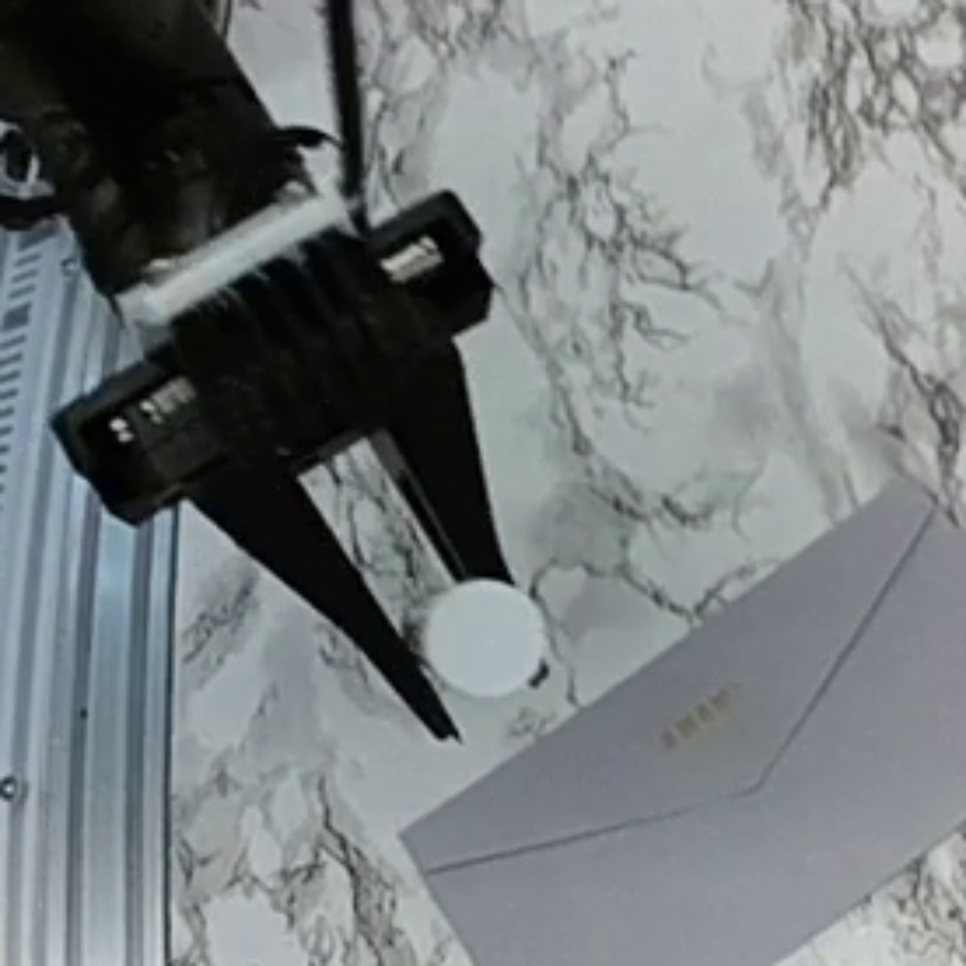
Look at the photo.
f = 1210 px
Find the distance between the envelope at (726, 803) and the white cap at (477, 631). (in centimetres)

~20.9 centimetres

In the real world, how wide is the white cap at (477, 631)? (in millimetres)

21 millimetres or so.

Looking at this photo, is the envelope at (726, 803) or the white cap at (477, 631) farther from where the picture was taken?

It's the envelope.

